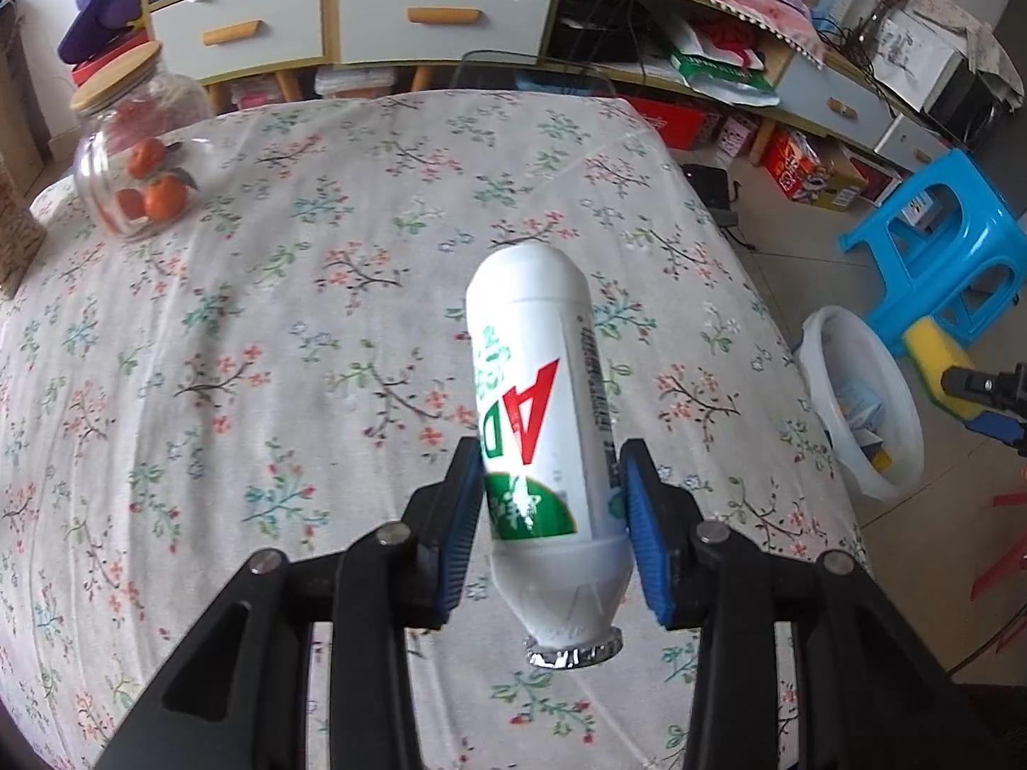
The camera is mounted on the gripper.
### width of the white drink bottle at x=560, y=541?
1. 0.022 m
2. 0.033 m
2.

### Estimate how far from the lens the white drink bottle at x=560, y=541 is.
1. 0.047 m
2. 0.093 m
2.

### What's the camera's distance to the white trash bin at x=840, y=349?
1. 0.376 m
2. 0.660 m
1.

